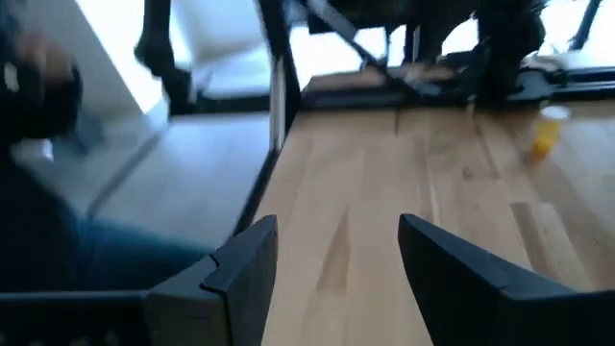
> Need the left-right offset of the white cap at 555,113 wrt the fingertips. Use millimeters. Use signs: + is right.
292
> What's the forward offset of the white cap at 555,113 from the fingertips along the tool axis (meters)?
0.291
